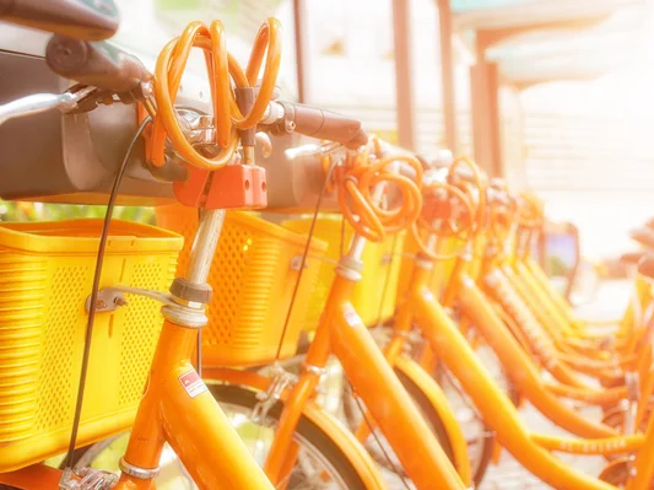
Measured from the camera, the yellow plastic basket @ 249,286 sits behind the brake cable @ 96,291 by 0.44 m.
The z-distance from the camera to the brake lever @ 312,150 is 1.71 m.
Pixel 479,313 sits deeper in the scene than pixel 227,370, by 0.83 m.
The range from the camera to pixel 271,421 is 1.99 m.
